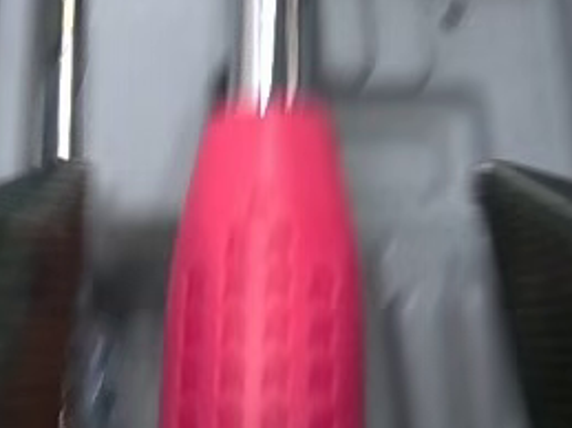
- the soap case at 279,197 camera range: No soap case in this image.
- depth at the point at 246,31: 4.4 inches.
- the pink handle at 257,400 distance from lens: 3.8 inches.
